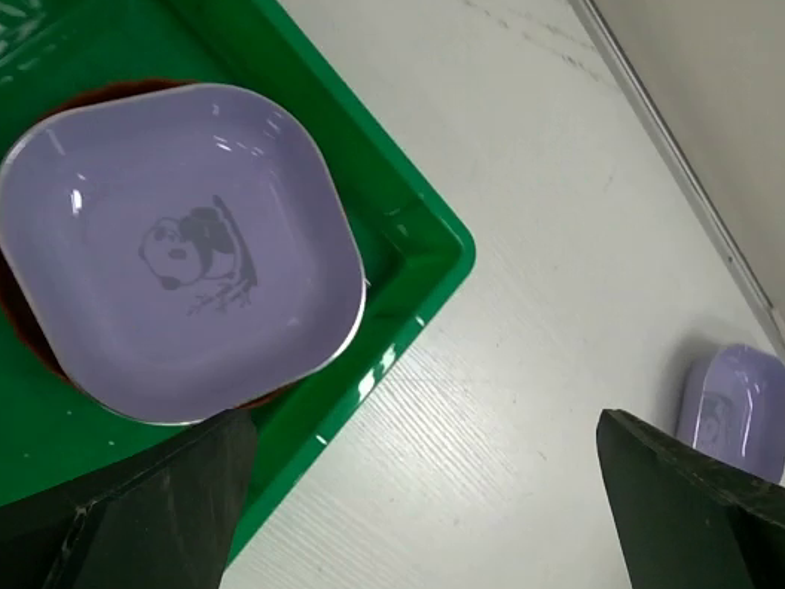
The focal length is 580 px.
Q: Which side edge of the image, left or right, would the green plastic bin near <40, 48> reach first if pushed sideways along the shortest route out?
A: Left
Q: Is the pixel column number of the lilac dish near <176, 237> lower than that of the image's centre column?
A: Yes
